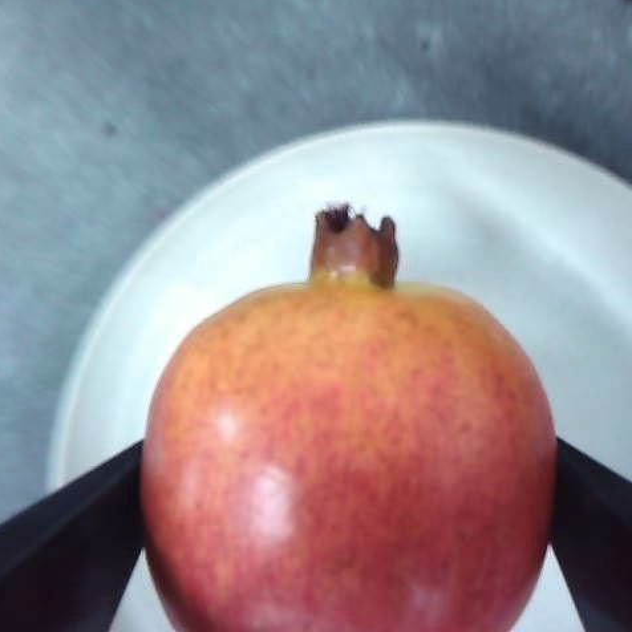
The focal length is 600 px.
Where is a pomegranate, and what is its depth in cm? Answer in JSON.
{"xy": [351, 446], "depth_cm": 8.2}
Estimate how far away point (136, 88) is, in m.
0.222
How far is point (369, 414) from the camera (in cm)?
8.4
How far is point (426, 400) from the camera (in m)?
0.087
